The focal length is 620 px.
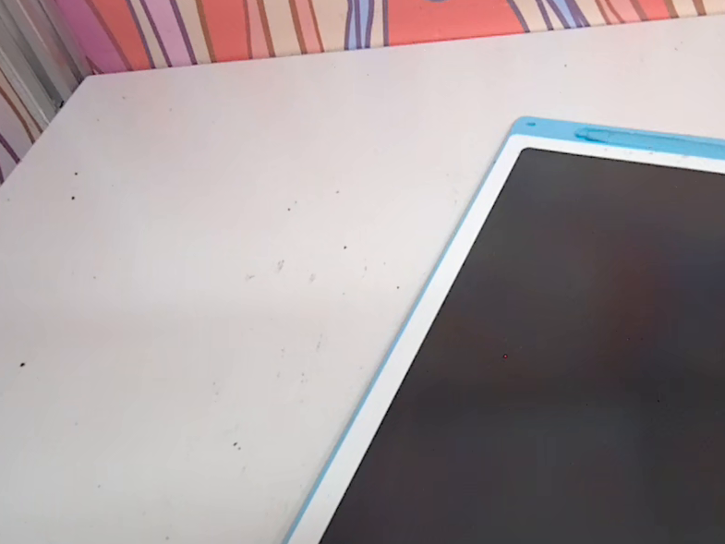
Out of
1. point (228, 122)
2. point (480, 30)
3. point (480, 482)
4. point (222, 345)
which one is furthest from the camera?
point (480, 30)

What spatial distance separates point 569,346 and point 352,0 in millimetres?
296

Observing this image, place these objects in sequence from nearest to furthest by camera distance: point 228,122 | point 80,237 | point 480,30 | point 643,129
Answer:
1. point 643,129
2. point 80,237
3. point 228,122
4. point 480,30

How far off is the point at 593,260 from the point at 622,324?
34mm

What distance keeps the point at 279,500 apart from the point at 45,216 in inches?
8.61

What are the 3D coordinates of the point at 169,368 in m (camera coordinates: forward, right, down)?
(0.254, -0.071, 0.036)

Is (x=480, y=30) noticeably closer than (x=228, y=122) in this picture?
No

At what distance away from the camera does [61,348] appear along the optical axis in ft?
0.910

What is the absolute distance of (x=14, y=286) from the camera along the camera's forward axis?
315 mm

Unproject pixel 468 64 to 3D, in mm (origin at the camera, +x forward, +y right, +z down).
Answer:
(370, 65, -113)

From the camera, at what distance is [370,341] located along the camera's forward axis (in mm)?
236

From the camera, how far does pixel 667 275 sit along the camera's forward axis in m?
0.222

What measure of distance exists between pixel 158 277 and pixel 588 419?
0.196m

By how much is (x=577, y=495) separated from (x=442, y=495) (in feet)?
0.135

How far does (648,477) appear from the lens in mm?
169

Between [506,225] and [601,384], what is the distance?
8.7cm

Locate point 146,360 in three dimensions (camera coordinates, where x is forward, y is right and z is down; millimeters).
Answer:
(260, -81, 34)

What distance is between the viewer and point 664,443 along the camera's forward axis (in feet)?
0.575

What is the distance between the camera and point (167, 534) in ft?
0.665

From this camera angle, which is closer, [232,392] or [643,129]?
[232,392]

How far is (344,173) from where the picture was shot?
319 mm

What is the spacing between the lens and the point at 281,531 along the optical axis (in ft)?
0.630
